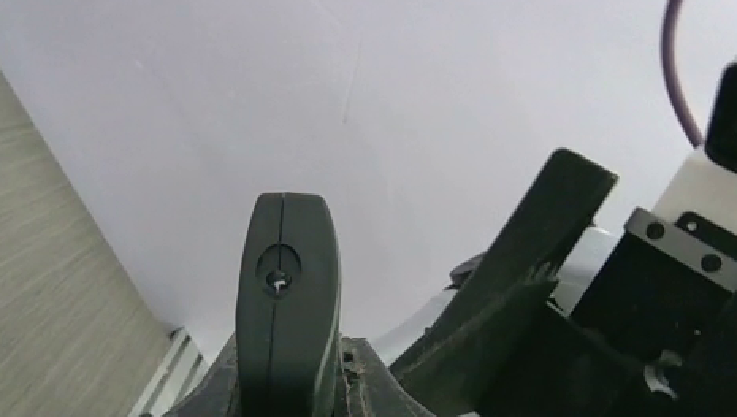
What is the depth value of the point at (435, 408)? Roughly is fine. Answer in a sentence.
The camera is separated from the point at (435, 408) by 22 centimeters.
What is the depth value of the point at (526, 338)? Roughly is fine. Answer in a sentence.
The camera is separated from the point at (526, 338) by 24 centimeters.
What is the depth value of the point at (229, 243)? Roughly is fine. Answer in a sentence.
The camera is separated from the point at (229, 243) by 83 centimeters.
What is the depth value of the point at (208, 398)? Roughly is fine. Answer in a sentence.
The camera is separated from the point at (208, 398) by 10 centimeters.
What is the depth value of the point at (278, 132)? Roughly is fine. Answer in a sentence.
The camera is separated from the point at (278, 132) by 81 centimeters.
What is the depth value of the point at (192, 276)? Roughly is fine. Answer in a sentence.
The camera is separated from the point at (192, 276) by 84 centimeters.
